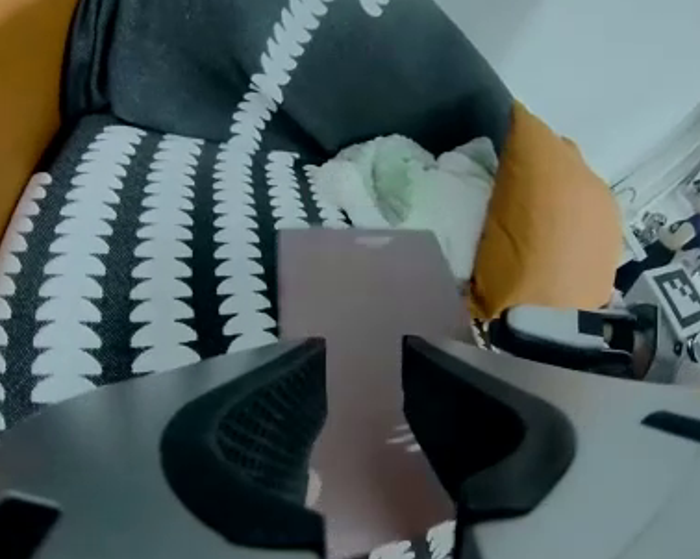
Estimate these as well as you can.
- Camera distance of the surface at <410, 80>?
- 33.5 cm.
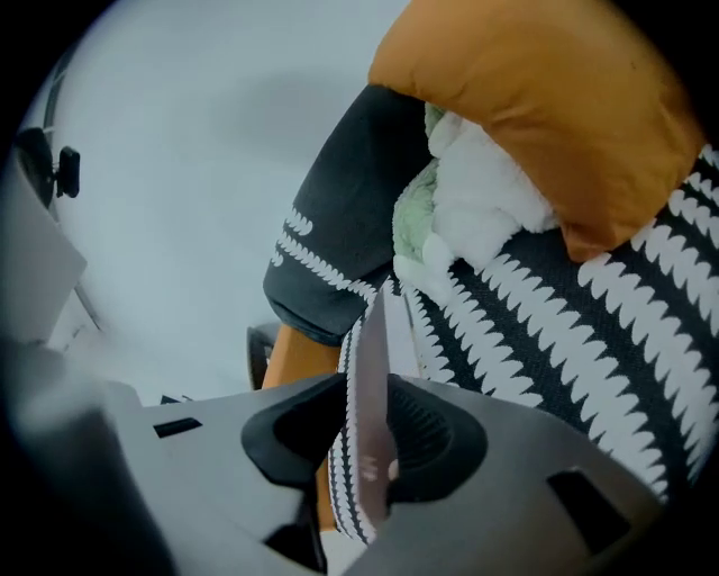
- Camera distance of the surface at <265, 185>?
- 40.5 cm.
